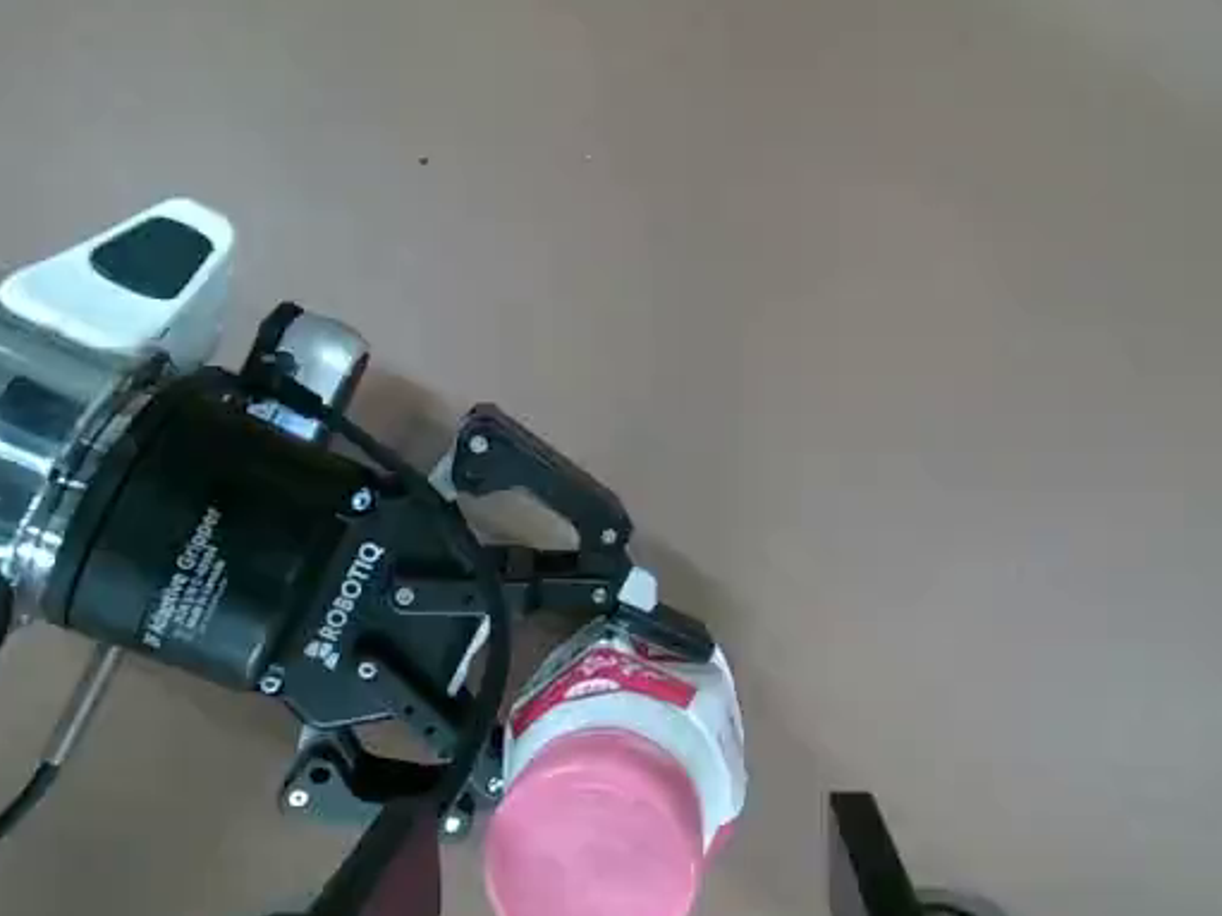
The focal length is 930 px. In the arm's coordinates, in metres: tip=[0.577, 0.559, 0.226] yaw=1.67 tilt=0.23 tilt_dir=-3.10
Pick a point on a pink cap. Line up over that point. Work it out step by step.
Pink cap: pixel (594, 847)
Spot straight below the gripper: (641, 804)
Offset right in the image ≈ -0.009 m
Offset up in the image ≈ -0.007 m
Image right, in the arm's axes = (cos(yaw), sin(yaw)) = (cos(1.67), sin(1.67)) = (-0.099, 0.995)
Image up, in the arm's axes = (-sin(yaw), cos(yaw)) = (-0.995, -0.099)
Move = offset right * image right + offset up * image up = -0.009 * (-0.099, 0.995) + (-0.007) * (-0.995, -0.099) = (0.008, -0.008) m
New position = tip + move = (0.577, 0.559) + (0.008, -0.008) = (0.585, 0.551) m
Distance to move = sqrt(0.008^2 + (-0.008)^2) = 0.011 m
Already lined up (within 0.02 m)? 0.011 < 0.02, so yes
